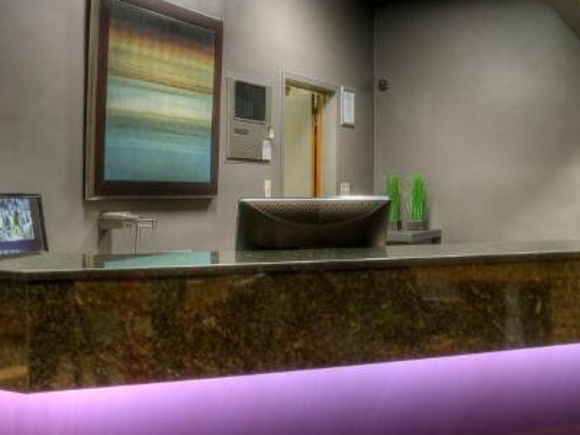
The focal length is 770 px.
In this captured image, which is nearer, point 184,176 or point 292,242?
point 292,242

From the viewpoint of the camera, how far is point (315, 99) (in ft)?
22.2

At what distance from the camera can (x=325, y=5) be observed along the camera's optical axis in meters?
6.41

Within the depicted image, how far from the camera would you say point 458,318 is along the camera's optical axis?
205 centimetres

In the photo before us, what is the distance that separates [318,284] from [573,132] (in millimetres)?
5329

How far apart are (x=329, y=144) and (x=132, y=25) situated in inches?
104

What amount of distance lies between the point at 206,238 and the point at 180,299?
3258 mm

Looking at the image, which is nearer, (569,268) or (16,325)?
(16,325)

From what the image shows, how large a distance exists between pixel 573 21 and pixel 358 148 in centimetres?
259

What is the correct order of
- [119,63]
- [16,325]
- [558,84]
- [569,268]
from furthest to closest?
[558,84]
[119,63]
[569,268]
[16,325]

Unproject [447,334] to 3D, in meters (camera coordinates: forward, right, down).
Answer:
(2.04, 0.43, 0.31)

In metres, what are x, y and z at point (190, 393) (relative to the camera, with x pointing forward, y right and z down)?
(2.06, -0.25, 0.46)

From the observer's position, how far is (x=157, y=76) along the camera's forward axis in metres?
4.51

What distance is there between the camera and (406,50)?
284 inches

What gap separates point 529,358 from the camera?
2299 mm

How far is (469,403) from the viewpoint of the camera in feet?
7.38

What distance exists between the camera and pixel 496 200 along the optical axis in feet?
22.7

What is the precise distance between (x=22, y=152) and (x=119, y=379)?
7.35 ft

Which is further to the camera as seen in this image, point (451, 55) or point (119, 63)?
point (451, 55)

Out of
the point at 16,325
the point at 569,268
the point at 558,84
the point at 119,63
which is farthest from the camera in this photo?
the point at 558,84

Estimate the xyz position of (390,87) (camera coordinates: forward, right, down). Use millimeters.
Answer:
(7314, 988, -1258)

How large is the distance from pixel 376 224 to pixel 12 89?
2.07 meters

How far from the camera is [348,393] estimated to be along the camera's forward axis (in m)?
2.16
